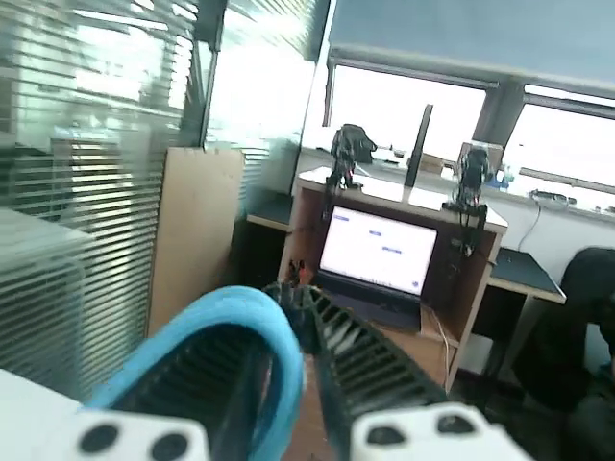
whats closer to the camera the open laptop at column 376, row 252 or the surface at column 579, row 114 open laptop at column 376, row 252
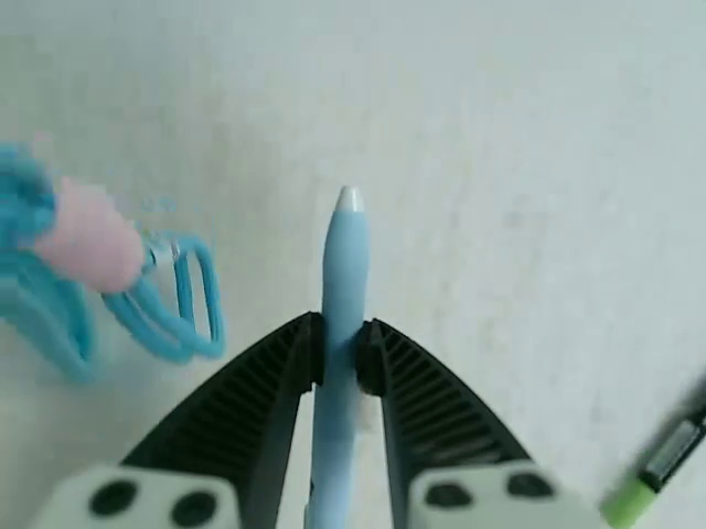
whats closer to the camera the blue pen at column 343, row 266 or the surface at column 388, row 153 blue pen at column 343, row 266
